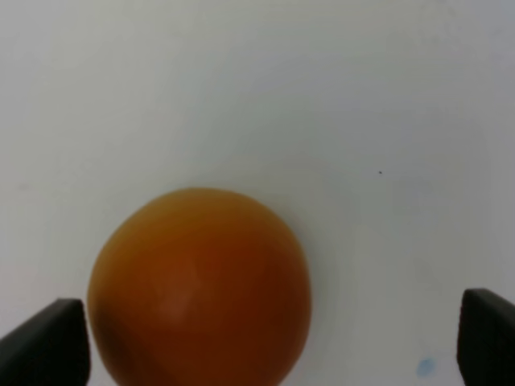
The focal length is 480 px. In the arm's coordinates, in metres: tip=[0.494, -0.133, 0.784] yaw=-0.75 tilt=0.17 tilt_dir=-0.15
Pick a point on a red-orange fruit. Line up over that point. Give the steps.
Red-orange fruit: pixel (199, 285)
Spot straight below the gripper: (272, 313)
Gap right in the picture ≈ -0.018 m
Gap up in the picture ≈ 0.009 m
Picture right, in the arm's axes = (cos(yaw), sin(yaw)) = (cos(-0.75), sin(-0.75)) = (0.732, -0.682)
Picture up, in the arm's axes = (-sin(yaw), cos(yaw)) = (0.682, 0.732)
Move = gap right × picture right + gap up × picture up = -0.018 × (0.732, -0.682) + 0.009 × (0.682, 0.732) = (-0.007, 0.019) m
New position = tip + move = (0.494, -0.133) + (-0.007, 0.019) = (0.487, -0.114) m
Length of the move = √((-0.007)² + 0.019²) = 0.02025 m
Lined up already (within 0.02 m)? 0.02025 ≥ 0.02, so no
